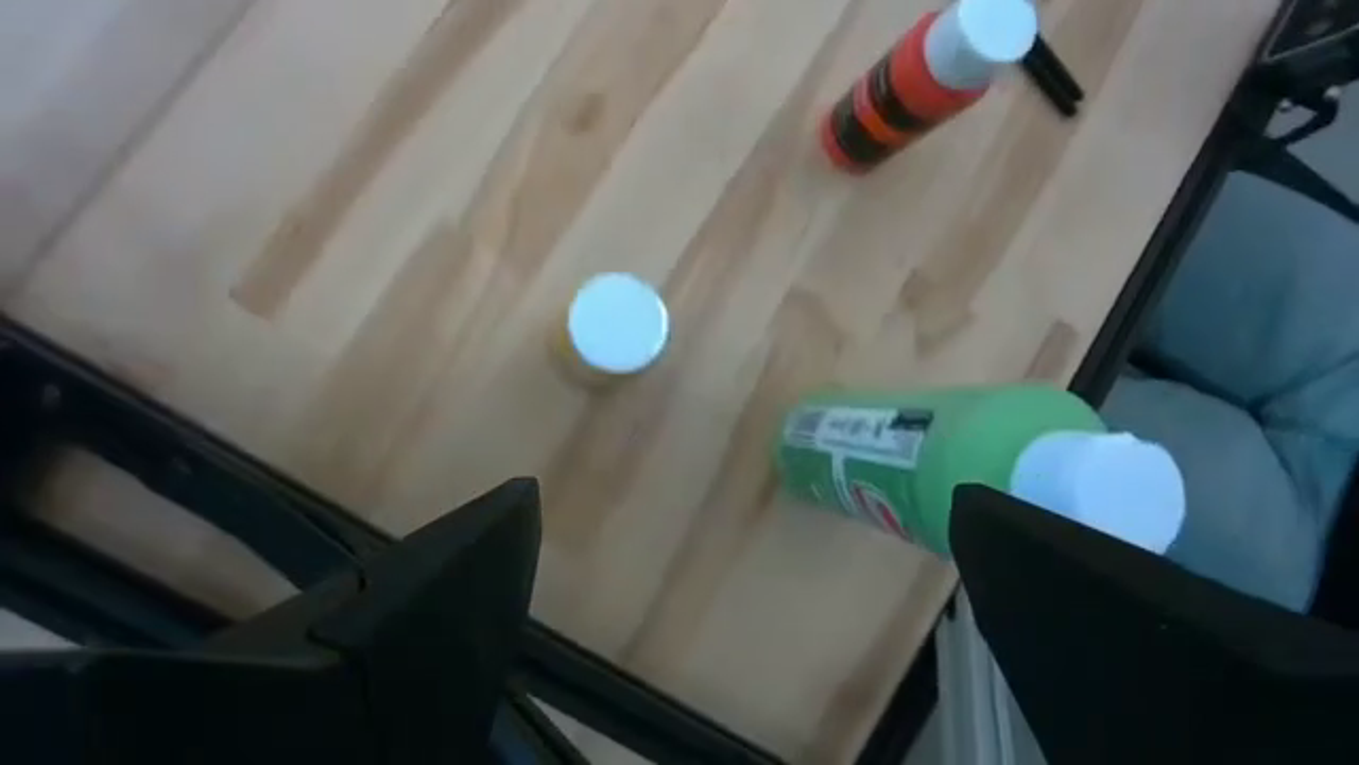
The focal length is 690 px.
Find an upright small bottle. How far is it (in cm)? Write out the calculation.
Pixel: (618, 326)
Endpoints: (567, 308), (657, 356)
Apparent span = √((657 - 567)² + (356 - 308)²) = 102 px
Actual span ≈ 2.7 cm
Depth = focal length · actual span / apparent span = 690 · 2.7 / 102 = 18.3 cm
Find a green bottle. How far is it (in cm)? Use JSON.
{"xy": [935, 455], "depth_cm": 18.1}
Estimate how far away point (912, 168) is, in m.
0.309
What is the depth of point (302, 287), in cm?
25.7
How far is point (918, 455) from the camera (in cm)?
18.9
